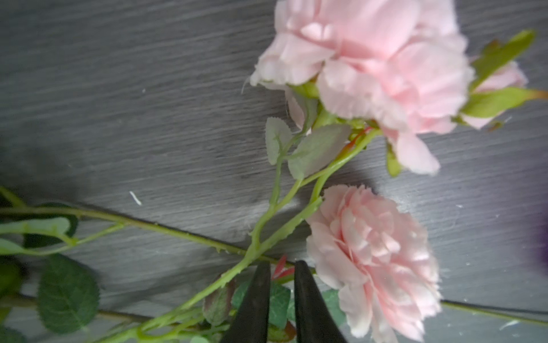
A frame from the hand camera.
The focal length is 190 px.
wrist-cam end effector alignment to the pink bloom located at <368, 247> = 4.0 cm right; 1.8 cm up.
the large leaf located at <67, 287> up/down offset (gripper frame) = 3.6 cm down.
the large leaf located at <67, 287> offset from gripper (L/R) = 13.9 cm left.
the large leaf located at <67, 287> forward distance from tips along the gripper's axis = 1.9 cm.
